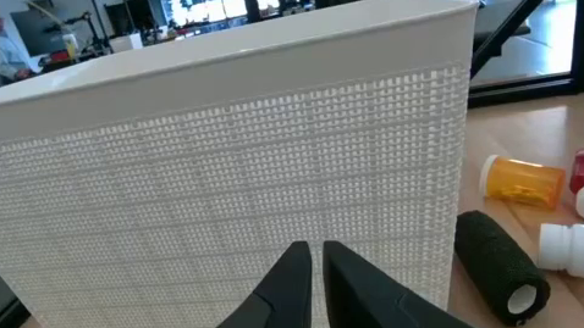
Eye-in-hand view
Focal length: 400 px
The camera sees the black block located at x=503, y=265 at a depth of 28.9 centimeters.
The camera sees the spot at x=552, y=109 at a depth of 64.4 centimeters.
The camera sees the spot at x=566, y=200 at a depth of 40.9 centimeters.
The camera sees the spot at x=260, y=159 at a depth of 21.2 centimeters.
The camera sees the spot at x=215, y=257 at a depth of 24.8 centimeters.
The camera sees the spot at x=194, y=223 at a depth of 23.6 centimeters.
